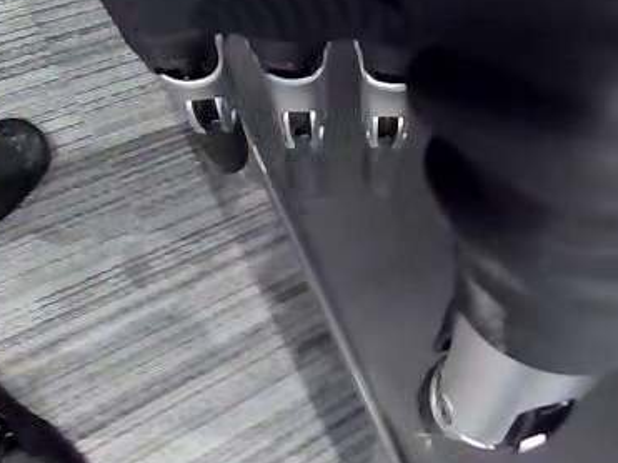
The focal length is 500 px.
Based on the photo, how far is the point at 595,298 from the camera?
0.064 m

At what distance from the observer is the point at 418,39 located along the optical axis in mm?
62

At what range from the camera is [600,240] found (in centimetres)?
5.9

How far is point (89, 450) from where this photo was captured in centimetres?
59.5

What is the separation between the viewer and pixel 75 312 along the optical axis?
1.950ft

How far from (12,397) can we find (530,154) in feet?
2.131

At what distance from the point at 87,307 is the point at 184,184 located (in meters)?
0.177

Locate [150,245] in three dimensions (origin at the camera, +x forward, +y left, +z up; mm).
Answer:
(616, 183, -18)

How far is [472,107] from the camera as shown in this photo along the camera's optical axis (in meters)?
0.060

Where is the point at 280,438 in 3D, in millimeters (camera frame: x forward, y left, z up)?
(654, 35, -273)

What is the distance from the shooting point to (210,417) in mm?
632

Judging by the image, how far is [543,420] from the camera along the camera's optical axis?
0.119 meters

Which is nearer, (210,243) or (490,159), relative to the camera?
(490,159)

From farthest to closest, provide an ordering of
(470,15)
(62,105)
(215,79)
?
(62,105), (215,79), (470,15)

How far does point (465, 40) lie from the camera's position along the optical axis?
0.184 feet

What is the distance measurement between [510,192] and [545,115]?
0.012 metres

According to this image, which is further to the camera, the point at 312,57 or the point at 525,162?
the point at 312,57

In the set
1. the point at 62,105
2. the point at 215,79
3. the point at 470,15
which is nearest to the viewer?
the point at 470,15

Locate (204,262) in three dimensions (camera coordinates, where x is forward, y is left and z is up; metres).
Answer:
(0.633, 0.126, -0.039)

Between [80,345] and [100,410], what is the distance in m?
0.079

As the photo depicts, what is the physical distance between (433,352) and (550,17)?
0.250 meters

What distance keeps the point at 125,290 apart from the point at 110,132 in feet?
0.591

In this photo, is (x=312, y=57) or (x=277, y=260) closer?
(x=312, y=57)
